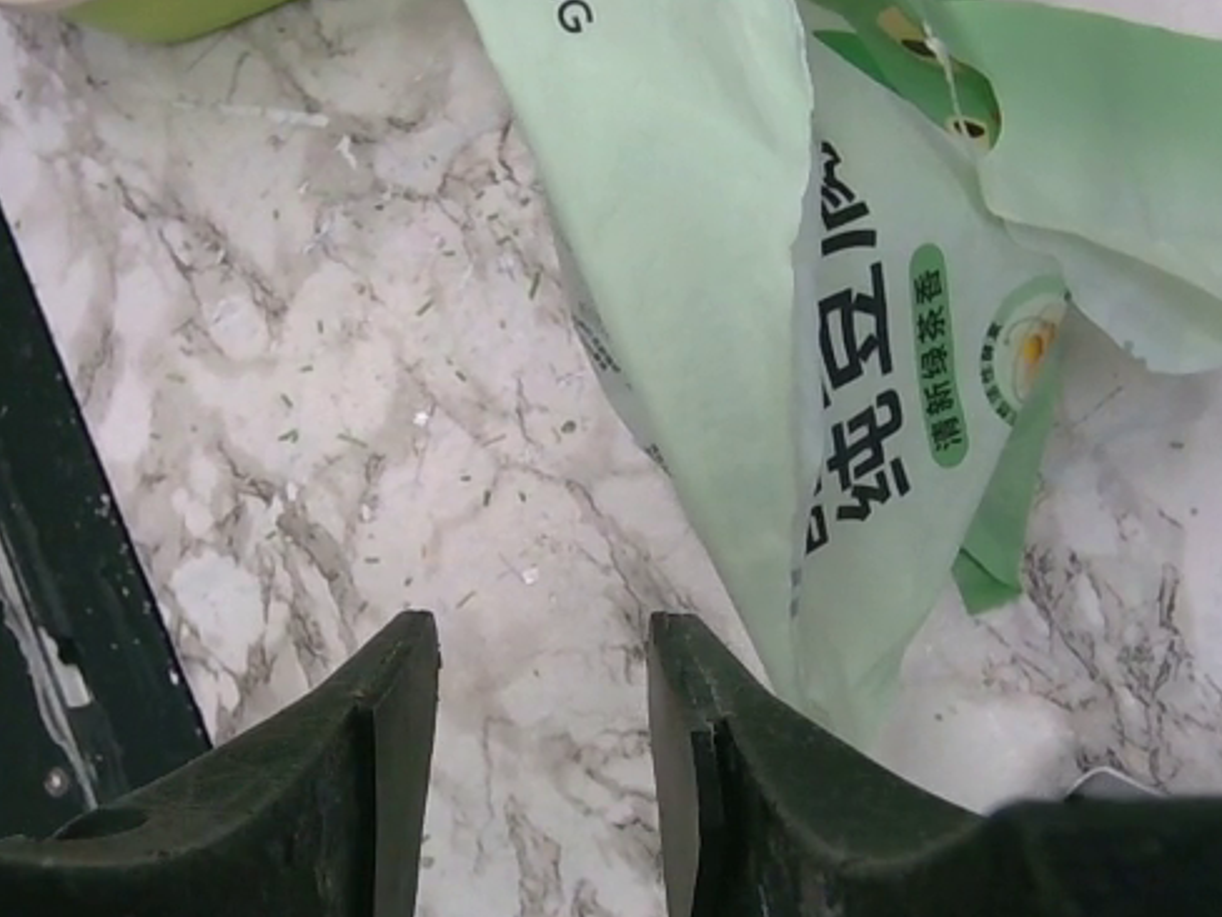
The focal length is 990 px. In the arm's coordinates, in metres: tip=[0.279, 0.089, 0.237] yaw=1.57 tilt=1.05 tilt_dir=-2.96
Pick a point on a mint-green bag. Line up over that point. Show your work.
Mint-green bag: at (842, 179)
Going straight down, the gripper lands at: (742, 637)
Error right in the picture ≈ 0.046 m
Error up in the picture ≈ 0.098 m
Picture right, in the arm's axes = (cos(yaw), sin(yaw)) = (cos(1.57), sin(1.57)) = (0.001, 1.000)
Picture up, in the arm's axes = (-sin(yaw), cos(yaw)) = (-1.000, 0.001)
Move = error right · picture right + error up · picture up = 0.046 · (0.001, 1.000) + 0.098 · (-1.000, 0.001) = (-0.098, 0.046) m
Target = tip + move = (0.279, 0.089) + (-0.098, 0.046) = (0.181, 0.135) m
Distance to move = √((-0.098)² + 0.046²) = 0.108 m
Lined up before the move (within 0.02 m)? 0.108 ≥ 0.02, so no
